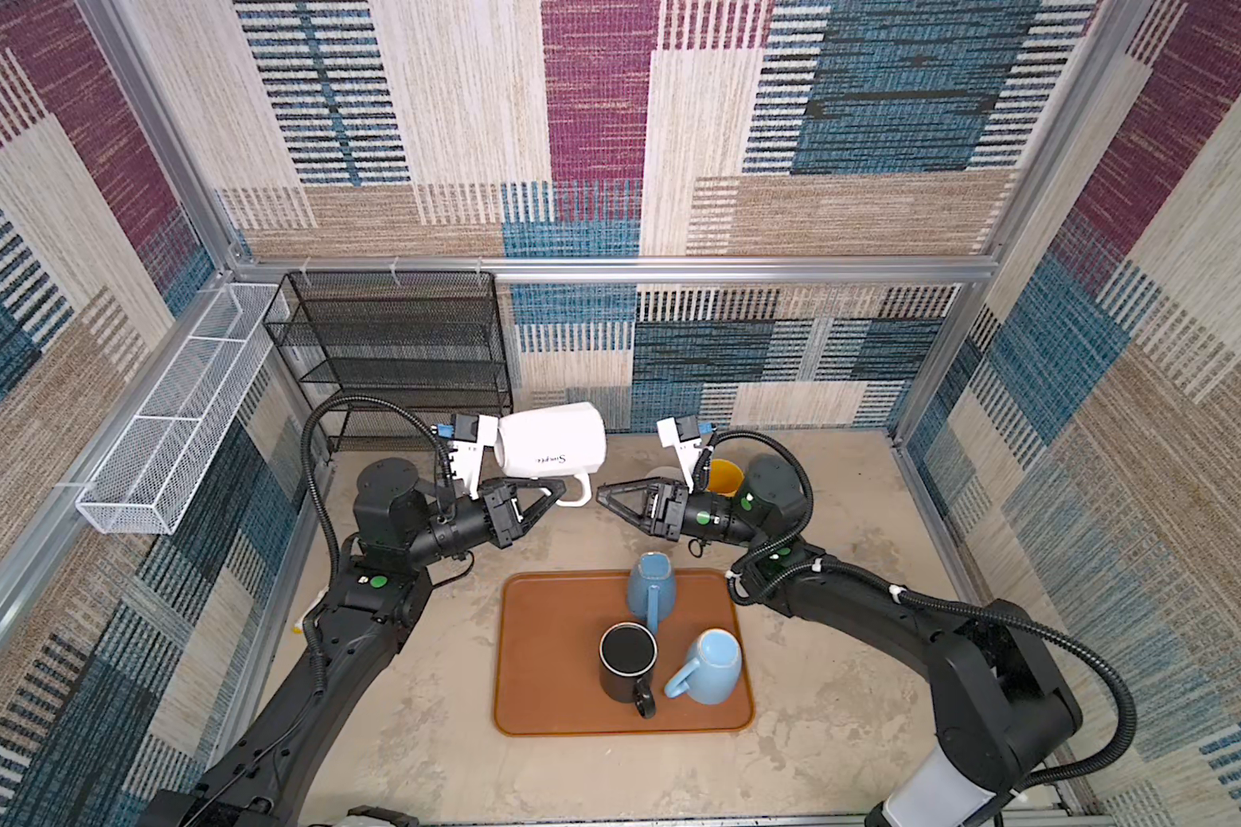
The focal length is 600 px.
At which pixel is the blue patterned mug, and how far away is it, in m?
(653, 591), 0.911 m
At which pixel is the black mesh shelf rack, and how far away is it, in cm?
(331, 329), 106.7 cm
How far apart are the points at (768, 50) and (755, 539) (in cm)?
60.7
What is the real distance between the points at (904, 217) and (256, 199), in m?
0.973
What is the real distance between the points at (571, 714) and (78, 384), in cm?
72.8
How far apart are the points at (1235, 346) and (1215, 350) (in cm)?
1.8
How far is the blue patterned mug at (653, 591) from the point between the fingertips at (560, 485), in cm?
29.2
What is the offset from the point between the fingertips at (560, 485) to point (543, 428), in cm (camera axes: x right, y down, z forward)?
-1.8, -6.4, -2.6
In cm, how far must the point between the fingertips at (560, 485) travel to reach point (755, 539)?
22.7
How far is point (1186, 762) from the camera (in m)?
0.684
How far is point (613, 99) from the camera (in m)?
0.787
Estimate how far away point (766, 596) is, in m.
0.669
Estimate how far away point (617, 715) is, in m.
0.865
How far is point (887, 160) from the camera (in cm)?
86.0
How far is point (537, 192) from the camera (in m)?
0.885
